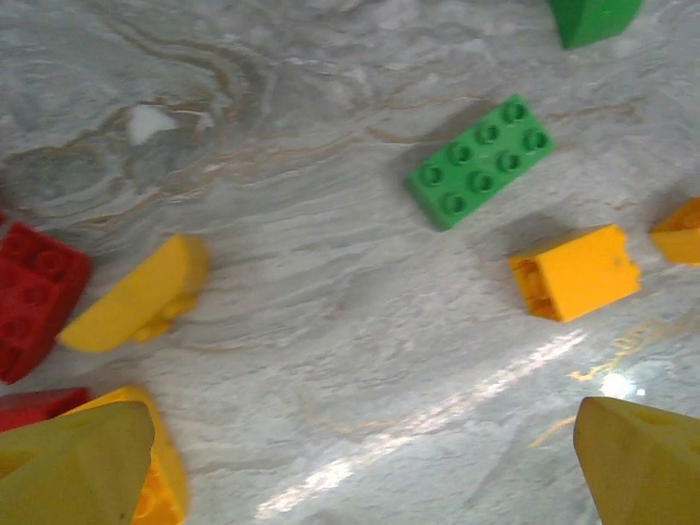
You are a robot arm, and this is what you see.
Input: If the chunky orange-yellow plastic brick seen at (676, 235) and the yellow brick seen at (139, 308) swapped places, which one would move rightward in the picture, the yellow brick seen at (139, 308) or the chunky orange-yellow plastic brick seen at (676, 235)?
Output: The yellow brick.
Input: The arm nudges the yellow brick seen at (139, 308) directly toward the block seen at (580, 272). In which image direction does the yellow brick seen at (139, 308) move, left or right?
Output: Right.
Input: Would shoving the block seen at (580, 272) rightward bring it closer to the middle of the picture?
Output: No.
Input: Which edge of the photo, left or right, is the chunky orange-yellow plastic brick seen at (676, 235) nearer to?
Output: Right.
